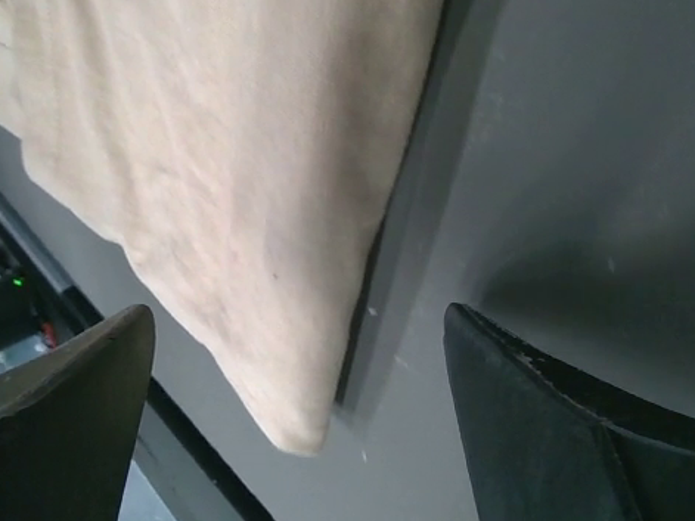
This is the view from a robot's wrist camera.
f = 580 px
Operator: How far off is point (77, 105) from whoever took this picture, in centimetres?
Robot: 23.7 centimetres
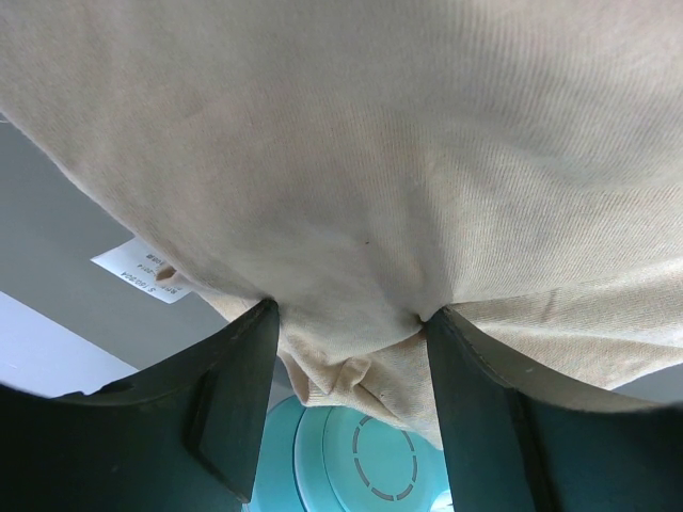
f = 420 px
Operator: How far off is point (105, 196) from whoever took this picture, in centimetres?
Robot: 11.8 centimetres
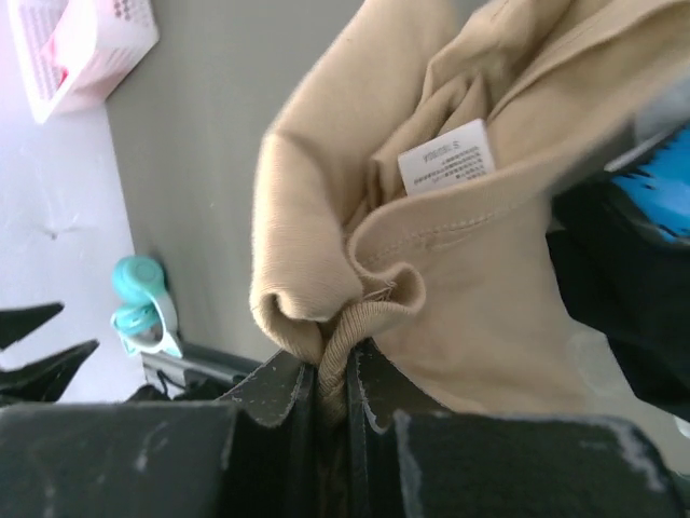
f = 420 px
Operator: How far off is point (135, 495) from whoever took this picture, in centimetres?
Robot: 2.9 centimetres
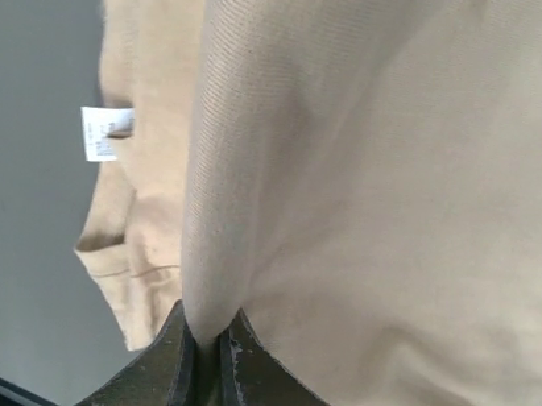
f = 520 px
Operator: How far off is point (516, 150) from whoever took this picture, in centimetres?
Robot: 21.2 centimetres
